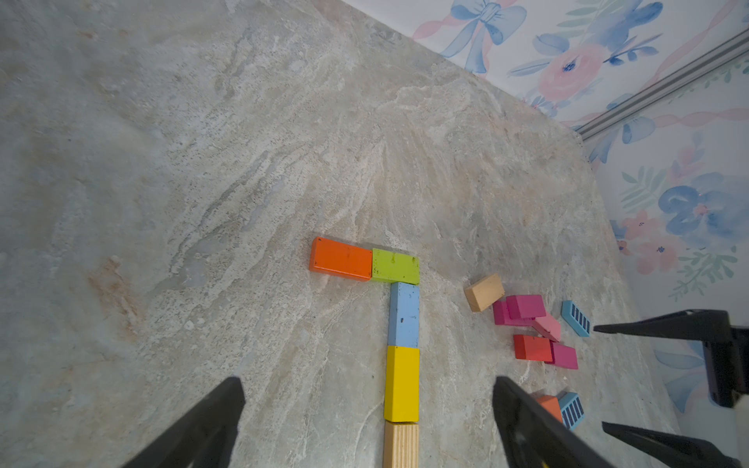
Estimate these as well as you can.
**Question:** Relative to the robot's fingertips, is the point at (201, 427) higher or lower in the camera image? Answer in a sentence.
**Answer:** The point at (201, 427) is lower in the camera image.

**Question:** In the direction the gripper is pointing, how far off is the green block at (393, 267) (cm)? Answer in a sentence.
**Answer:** The remaining forward travel before the fingers are even with the green block at (393, 267) is 17.6 cm.

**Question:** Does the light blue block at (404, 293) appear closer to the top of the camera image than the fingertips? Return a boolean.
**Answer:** True.

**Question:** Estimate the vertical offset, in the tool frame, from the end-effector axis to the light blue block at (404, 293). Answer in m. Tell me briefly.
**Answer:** Shift 0.087 m down.

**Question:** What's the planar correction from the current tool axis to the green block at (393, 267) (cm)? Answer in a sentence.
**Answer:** It's 2.7 cm right and 6.5 cm down in the gripper's frame.

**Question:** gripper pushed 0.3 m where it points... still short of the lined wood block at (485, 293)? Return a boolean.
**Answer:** false

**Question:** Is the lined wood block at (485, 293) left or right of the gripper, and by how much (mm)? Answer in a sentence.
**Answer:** Centering the tool tip on the lined wood block at (485, 293) calls for a sideways translation of 151 mm right.

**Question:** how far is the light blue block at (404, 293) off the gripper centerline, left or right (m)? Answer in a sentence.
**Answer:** Seen from the wrist camera, the light blue block at (404, 293) is offset from the fingertips by 0.038 m right.

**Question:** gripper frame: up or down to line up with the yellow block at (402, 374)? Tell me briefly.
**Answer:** It's down in the gripper's frame.

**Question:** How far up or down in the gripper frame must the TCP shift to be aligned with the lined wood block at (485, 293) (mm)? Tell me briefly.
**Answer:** Shift 125 mm down.

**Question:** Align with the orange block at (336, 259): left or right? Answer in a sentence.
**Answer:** To grasp the orange block at (336, 259), the jaws have to slide left.

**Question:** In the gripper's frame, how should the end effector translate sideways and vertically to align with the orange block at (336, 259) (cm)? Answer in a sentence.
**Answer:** It's 3.1 cm left and 4.3 cm down in the gripper's frame.

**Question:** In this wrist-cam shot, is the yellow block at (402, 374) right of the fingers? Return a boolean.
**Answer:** true

